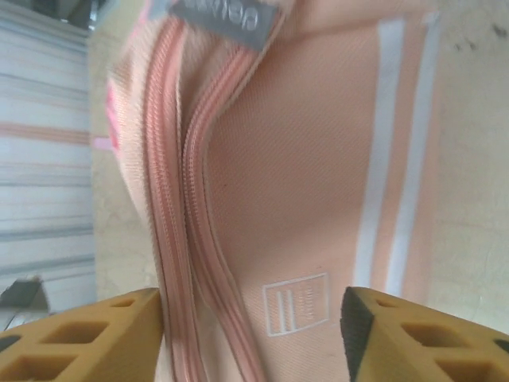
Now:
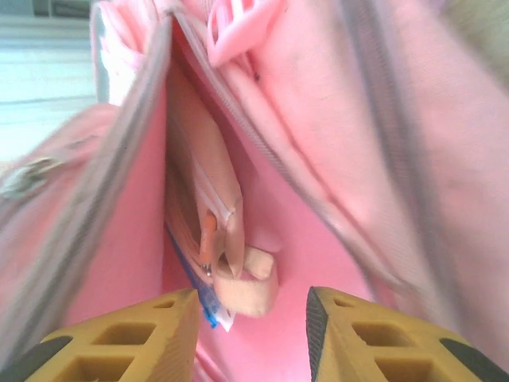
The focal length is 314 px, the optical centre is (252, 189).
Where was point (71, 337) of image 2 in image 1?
on the gripper
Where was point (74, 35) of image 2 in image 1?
[60, 35]
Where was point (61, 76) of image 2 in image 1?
[39, 63]
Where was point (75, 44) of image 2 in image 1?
[59, 43]
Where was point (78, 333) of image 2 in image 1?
on the gripper
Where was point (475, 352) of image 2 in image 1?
on the gripper
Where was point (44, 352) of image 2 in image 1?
on the gripper
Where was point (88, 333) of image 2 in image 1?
on the gripper
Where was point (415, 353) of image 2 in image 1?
on the gripper
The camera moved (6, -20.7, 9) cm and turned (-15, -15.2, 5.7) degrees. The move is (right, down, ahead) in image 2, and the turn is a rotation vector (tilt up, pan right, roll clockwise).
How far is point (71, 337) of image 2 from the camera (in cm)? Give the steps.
In image 1: it moves with the camera, so can't triangulate
Depth by eye ~ 6.3 cm
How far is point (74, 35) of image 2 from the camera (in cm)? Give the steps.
In image 1: (60, 35)
Lens distortion: small
With the camera's turn undone = (60, 35) rotated by (15, 15.2, -5.7) degrees = (122, -36)
Shift in y = -36 - 35 = -71 px
Pixels from centre = -36 - 189 = -225 px
Depth = (focal length * move down - pixels from centre * move ahead) / shift = (314 * (-20.7) - (-225) * 9) / (-71) = (-6499.8 - (-2025)) / (-71) = -4474.8 / (-71) = 63.0 cm
